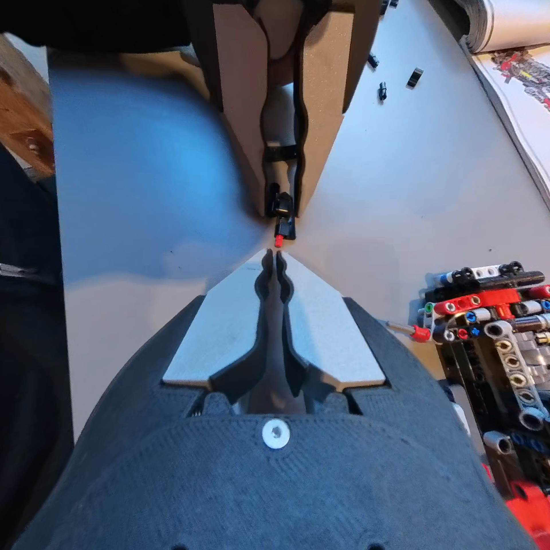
> How much deeper does point (442, 94) sit in the image than point (525, 443)? Answer in cm.
11.0 centimeters
> Depth reading at point (361, 18)? Answer in cm.
11.2 centimeters
> Tell me if point (10, 50) is nearer to the camera than 30 centimeters. True or false?
false
> Assess if point (305, 168) is at a larger distance from the camera than point (549, 233). True or false?
false
> What's the distance to point (444, 71) from the camera position? Answer in cm.
22.3 centimeters
> So how far is point (305, 168) from point (525, 443)? Answer in cm.
17.4 centimeters
